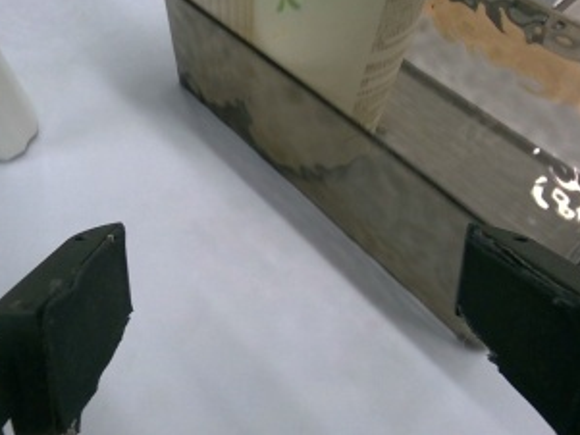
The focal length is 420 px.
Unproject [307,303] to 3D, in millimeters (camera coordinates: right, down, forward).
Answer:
(8, 44, 217)

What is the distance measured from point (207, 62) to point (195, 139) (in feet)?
0.161

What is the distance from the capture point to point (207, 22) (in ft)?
0.717

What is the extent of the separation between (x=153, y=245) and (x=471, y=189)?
0.633ft

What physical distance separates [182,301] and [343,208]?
0.097 m

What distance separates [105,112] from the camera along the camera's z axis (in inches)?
10.83

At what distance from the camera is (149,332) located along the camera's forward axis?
0.201 metres

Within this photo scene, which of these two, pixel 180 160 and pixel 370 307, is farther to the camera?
pixel 180 160

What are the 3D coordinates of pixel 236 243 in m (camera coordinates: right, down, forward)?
(-0.030, 0.014, 0.232)

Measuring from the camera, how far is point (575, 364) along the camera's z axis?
67mm

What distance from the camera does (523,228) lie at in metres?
0.254

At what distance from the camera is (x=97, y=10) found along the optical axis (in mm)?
333

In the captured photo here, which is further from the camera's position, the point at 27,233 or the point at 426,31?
the point at 426,31

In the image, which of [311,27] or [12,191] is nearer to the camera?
[311,27]

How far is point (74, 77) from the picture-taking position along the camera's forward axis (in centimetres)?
29.0

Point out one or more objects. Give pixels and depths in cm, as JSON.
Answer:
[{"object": "tray wall", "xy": [349, 183], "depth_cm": 20.7}]

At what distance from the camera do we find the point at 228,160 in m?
0.262
